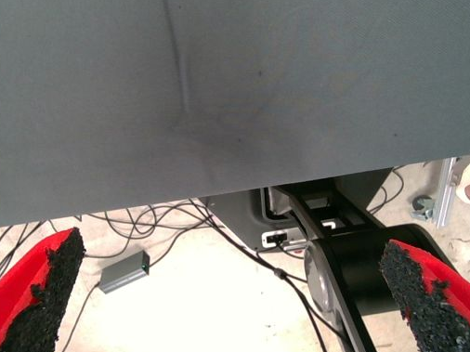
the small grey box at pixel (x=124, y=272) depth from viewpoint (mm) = 1415
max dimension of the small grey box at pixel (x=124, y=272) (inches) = 9
